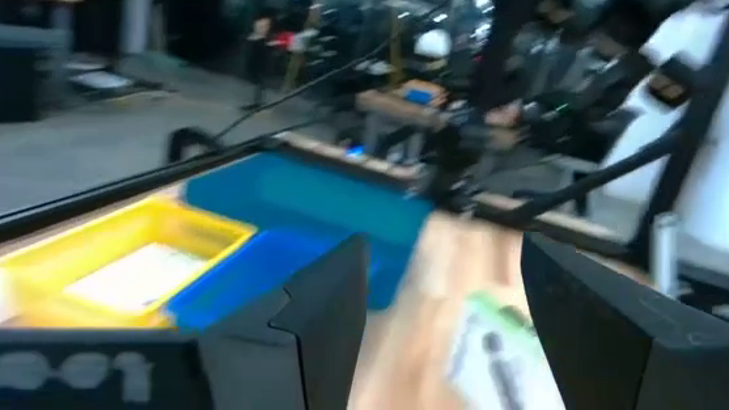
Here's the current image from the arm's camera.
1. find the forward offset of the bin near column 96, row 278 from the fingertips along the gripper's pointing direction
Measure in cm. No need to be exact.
20
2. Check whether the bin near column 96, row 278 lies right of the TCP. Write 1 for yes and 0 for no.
0
